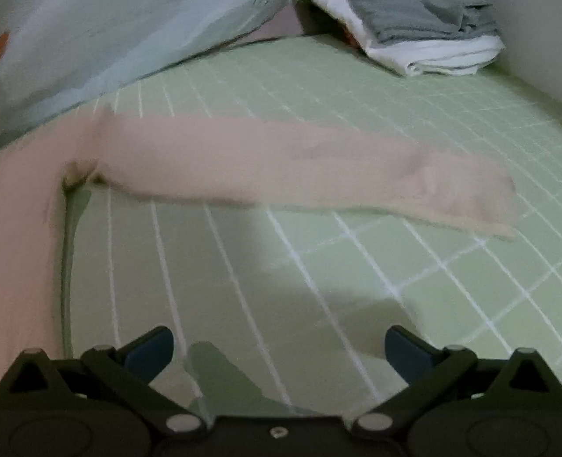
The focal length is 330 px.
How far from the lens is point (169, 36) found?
0.458 meters

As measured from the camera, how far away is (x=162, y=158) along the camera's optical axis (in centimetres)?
28.8

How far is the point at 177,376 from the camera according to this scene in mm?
144

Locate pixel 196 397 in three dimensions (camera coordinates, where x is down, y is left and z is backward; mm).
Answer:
(79, 40, -136)

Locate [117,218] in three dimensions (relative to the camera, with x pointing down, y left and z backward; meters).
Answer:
(-0.009, 0.128, -0.234)

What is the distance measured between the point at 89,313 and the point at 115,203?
105 mm

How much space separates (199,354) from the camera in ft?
0.498

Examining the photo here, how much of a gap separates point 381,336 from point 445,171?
0.157 meters

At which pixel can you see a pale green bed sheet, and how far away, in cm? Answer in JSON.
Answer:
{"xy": [428, 224], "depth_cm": 20.0}

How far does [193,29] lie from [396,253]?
0.499 metres

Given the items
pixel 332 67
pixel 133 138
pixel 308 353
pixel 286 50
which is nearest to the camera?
pixel 308 353

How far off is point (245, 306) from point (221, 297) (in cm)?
1.5

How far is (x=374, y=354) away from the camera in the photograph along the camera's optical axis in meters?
0.144

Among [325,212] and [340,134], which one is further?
[340,134]

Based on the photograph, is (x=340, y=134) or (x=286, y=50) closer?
(x=340, y=134)

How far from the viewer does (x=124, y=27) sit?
1.325 feet

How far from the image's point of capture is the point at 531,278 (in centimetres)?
16.1

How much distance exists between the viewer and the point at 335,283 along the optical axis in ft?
0.574
